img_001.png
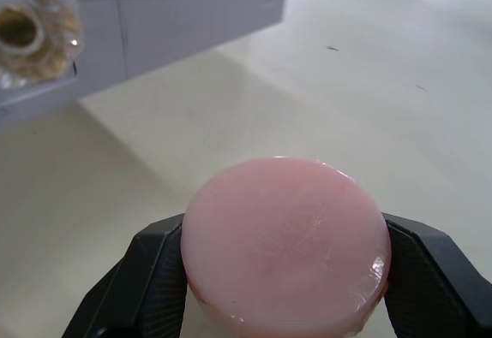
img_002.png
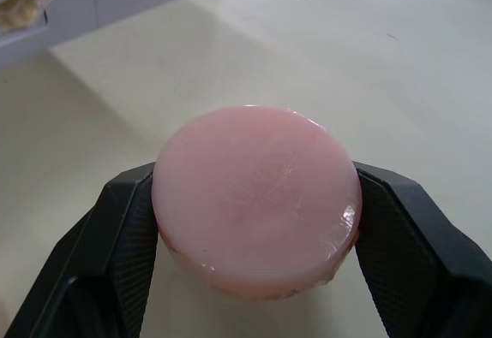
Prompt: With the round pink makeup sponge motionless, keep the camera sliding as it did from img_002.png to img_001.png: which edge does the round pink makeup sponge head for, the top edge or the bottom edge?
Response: the bottom edge

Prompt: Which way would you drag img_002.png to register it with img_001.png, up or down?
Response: down

